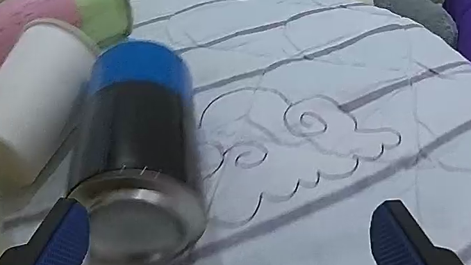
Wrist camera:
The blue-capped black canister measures 2 inches across.
